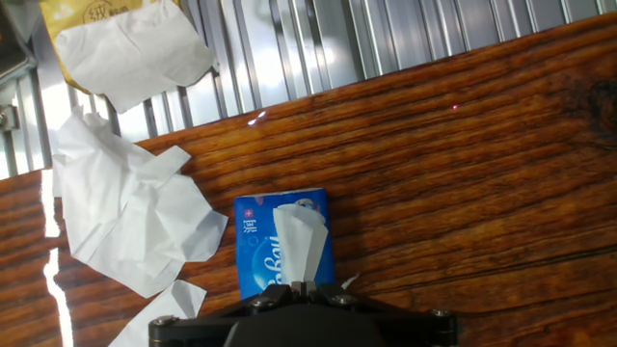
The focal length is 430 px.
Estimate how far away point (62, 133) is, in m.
0.45
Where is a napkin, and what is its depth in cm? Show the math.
Position in the image: (133, 54)
Edges: (73, 79), (194, 29)
Size in the image = √((194 - 73)² + (79 - 29)²) = 131 px
Actual size ≈ 12.8 cm
Distance from the camera = focal length × actual size / size in the image = 430 × 12.8 / 131 = 42.0 cm
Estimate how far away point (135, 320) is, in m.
0.46
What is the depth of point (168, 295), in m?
0.46
